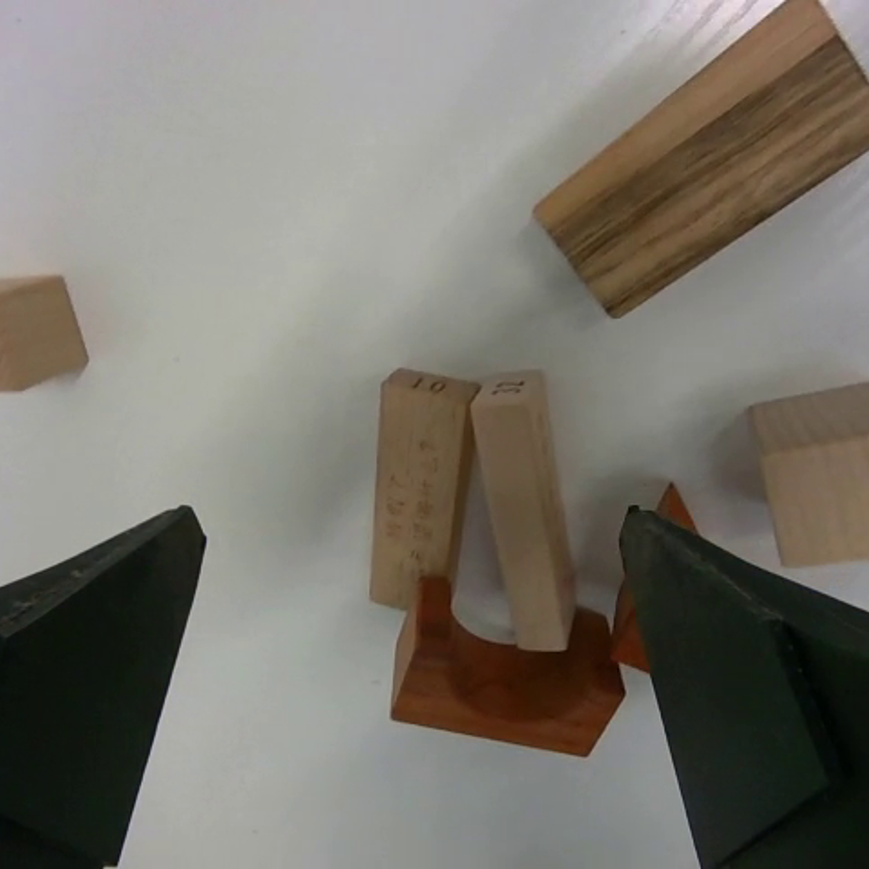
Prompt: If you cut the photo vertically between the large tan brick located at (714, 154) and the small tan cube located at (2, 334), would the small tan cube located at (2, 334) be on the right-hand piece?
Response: no

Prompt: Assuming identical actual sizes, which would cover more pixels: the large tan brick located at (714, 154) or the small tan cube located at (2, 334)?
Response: the large tan brick

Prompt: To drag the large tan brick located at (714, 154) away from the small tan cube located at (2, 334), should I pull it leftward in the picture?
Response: no

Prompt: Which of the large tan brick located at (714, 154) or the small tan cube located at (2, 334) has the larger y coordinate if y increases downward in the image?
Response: the small tan cube

